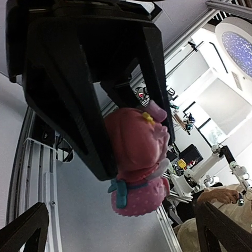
Query: Does the direction the gripper faces take it within 1.8 cm of the figurine at (136, 158)? Answer yes or no.
Result: No
Query: camera to the figurine at (136, 158) distance pls
Reply in plain English.
Result: Around 8 cm.
